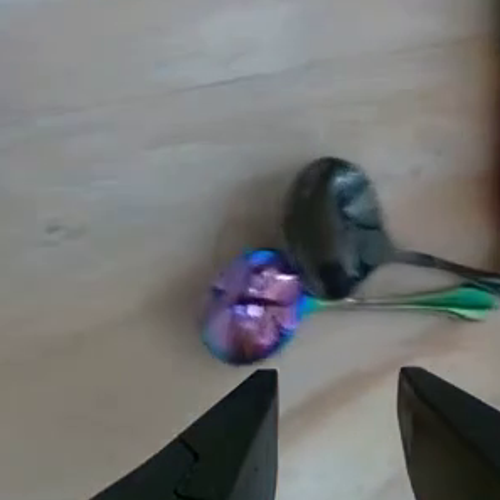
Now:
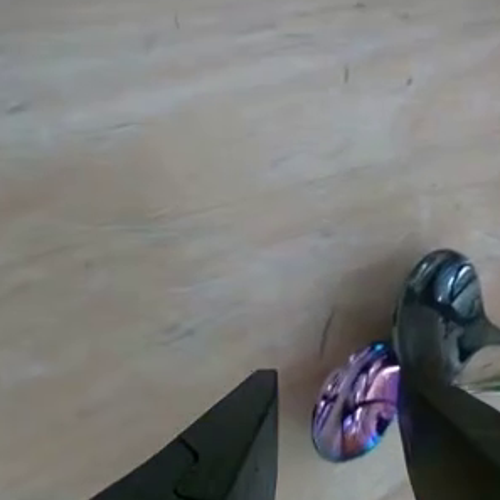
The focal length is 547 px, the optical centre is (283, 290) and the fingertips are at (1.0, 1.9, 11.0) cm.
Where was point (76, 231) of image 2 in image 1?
out of view
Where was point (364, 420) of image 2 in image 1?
[260, 320]
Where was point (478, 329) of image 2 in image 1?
[380, 244]
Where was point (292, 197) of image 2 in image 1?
[179, 101]
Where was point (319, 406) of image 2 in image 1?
[207, 303]
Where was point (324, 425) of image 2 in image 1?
[214, 320]
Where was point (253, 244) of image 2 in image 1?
[140, 147]
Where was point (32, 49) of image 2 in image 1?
out of view
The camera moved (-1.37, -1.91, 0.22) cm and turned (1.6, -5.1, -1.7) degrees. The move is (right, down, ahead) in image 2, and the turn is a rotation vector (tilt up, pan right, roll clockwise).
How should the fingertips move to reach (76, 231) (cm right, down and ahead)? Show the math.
Same point in image 1: out of view, so can't triangulate
Estimated depth ≈ 10.3 cm
Right of the camera = (x − centre x) × depth / focal length = (76 − 283) × 10.3 / 547 = -3.9 cm
Down from the camera = (y − centre y) × depth / focal length = (231 − 290) × 10.3 / 547 = -1.1 cm
Offset = (right, down, depth) − fingertips = (-3.9, -1.1, 10.3) − (1.0, 1.9, 11.0) = (-4.9, -3.0, -0.7) cm
Between the fingers? no
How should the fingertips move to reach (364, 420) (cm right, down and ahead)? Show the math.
Same point in image 1: (260, 320)
Lens distortion: small
Corrected for the turn = (260, 320) rotated by (-1.6, 5.1, 1.7) degrees = (308, 335)
Shift in y = 335 − 420 = -85 px
Pixels from centre = 335 − 290 = 45 px
Depth = (focal length × move down − pixels from centre × move ahead) / shift = (547 × (-1.91) − 45 × 0.22) / (-85) = (-1044.77 − 9.9) / (-85) = -1054.67 / (-85) = 12.4 cm
Right of the camera = (x − centre x) × depth / focal length = (364 − 283) × 12.4 / 547 = 1.8 cm
Down from the camera = (y − centre y) × depth / focal length = (420 − 290) × 12.4 / 547 = 2.9 cm
Offset = (right, down, depth) − fingertips = (1.8, 2.9, 12.4) − (1.0, 1.9, 11.0) = (0.8, 1.0, 1.4) cm
Between the fingers? maybe
